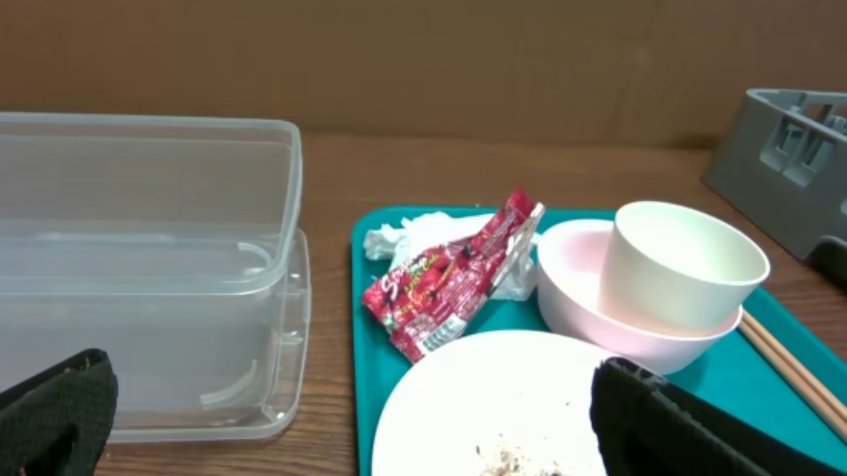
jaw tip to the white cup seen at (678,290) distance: 0.24 meters.
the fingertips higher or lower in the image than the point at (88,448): Higher.
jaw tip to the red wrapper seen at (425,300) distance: 0.23 meters.
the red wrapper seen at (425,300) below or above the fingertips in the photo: Above.
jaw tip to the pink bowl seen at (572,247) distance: 0.31 meters.
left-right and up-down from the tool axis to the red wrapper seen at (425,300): Right 0.04 meters, down 0.12 meters.
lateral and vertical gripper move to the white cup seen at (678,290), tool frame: Right 0.17 meters, down 0.08 meters.
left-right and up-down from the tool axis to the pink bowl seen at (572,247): Right 0.16 meters, down 0.12 meters.
